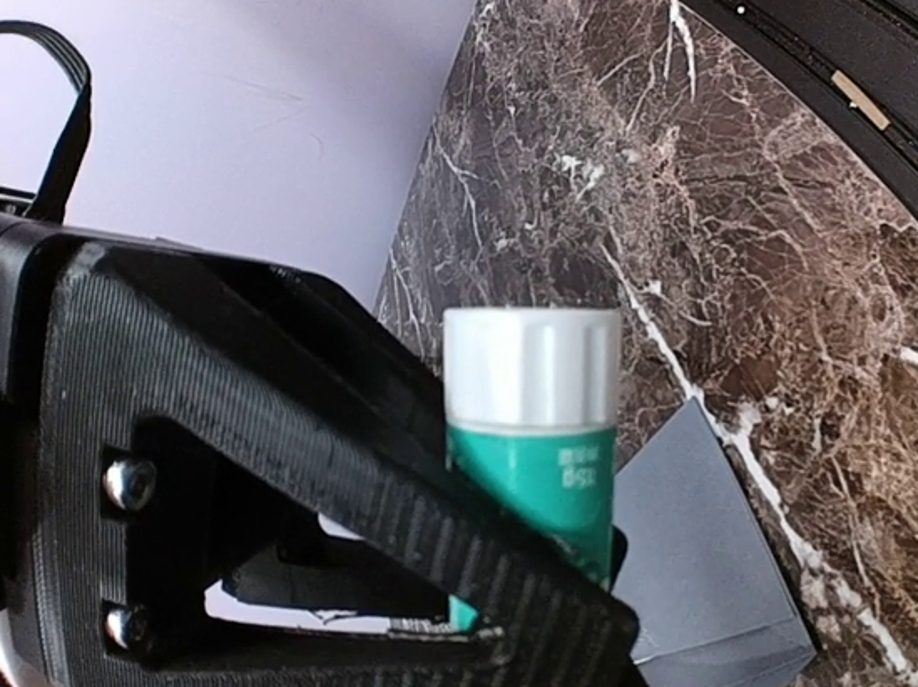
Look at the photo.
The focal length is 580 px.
[INFO] claw tip to the white cap at column 522, row 366 distance: 2.3 inches
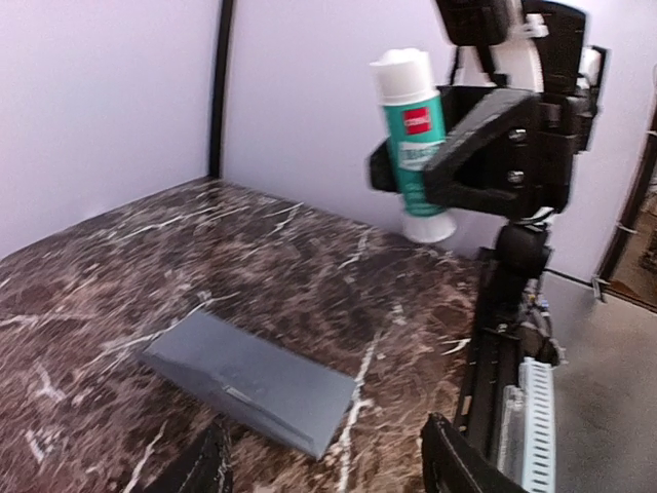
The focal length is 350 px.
[INFO] claw tip to the small white cap at column 436, row 228 distance: 3.9 inches
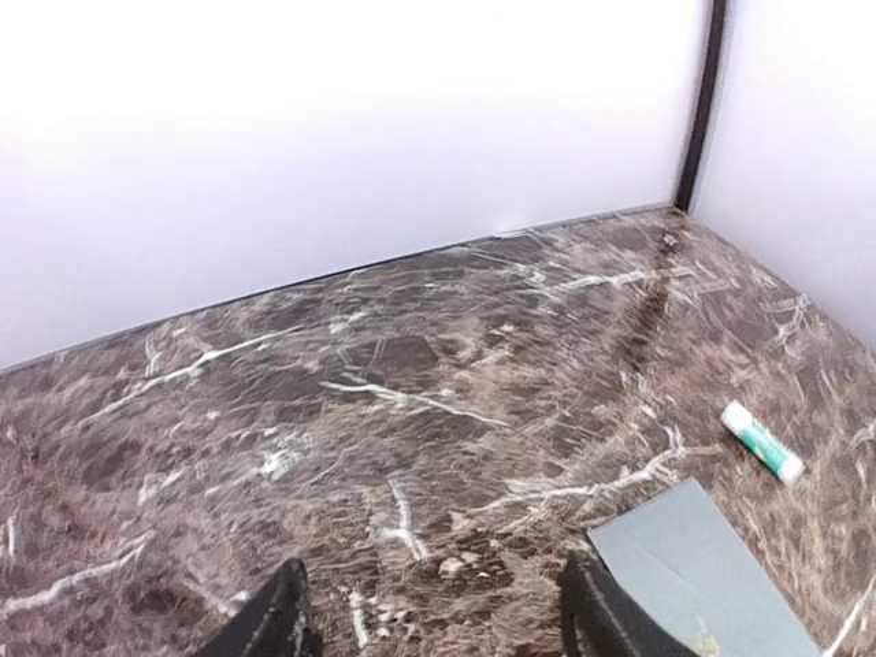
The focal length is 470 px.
[INFO] claw tip to the white-and-green glue stick distance: 14.5 inches
